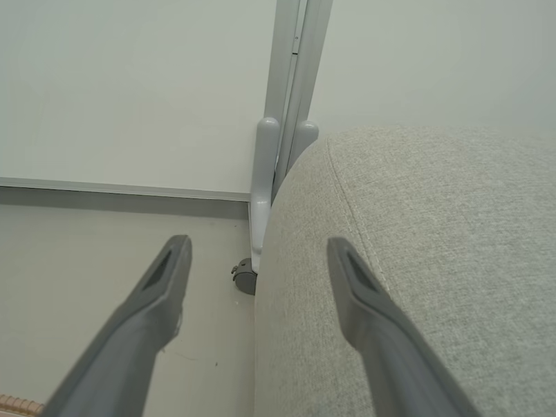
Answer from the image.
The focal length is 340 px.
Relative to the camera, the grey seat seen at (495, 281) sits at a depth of 16.4 centimetres.
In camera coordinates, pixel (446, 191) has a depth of 22.4 centimetres.
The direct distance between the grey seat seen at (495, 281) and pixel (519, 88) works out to 57.8 centimetres.
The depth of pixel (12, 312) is 46.1 centimetres.
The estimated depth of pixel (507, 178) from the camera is 23.4 centimetres.
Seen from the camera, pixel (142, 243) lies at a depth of 61.6 centimetres.
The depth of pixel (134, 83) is 52.6 centimetres.
